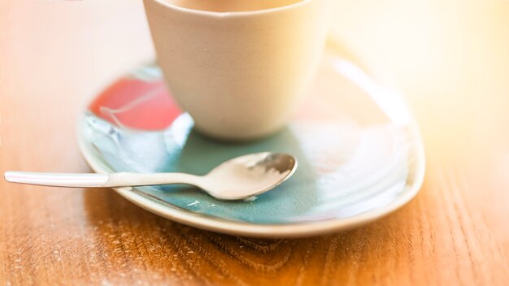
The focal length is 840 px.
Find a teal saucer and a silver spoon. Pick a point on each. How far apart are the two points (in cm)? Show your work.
Teal saucer: pixel (321, 138), depth ~ 40.9 cm
Silver spoon: pixel (214, 184), depth ~ 36.5 cm
Offset across the image ~ 5.4 cm
Depth offset = 40.9 - 36.5 = 4.4 cm
Total distance = sqrt(offset across the image**2 + depth offset**2) = sqrt(5.4**2 + 4.4**2) = 7.0 cm
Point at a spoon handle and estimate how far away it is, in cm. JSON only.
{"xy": [100, 179], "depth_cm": 35.6}
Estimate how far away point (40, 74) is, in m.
0.492
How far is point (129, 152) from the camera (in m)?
0.397
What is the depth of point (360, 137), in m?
0.406
